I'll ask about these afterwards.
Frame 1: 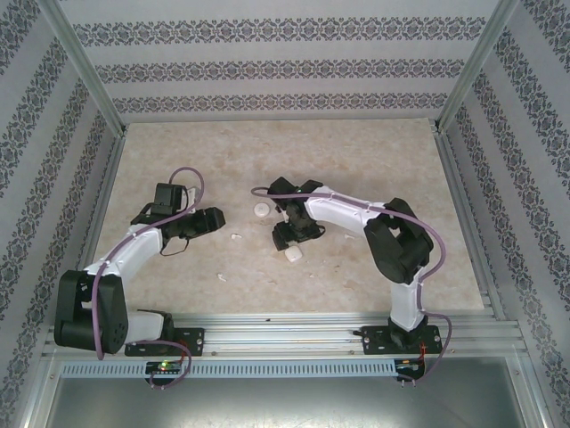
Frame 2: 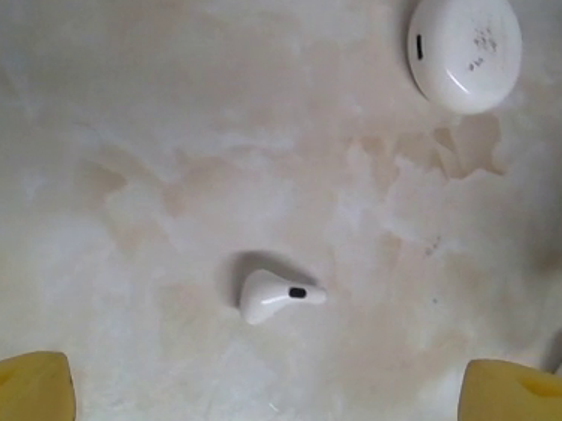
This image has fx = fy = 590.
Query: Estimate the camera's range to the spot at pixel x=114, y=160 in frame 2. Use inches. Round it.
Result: 6 inches.
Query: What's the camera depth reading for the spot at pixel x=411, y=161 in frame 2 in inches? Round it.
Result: 9 inches.
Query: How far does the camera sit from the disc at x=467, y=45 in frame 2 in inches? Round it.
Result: 8 inches.
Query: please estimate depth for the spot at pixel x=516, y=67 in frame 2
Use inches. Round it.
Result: 9 inches.
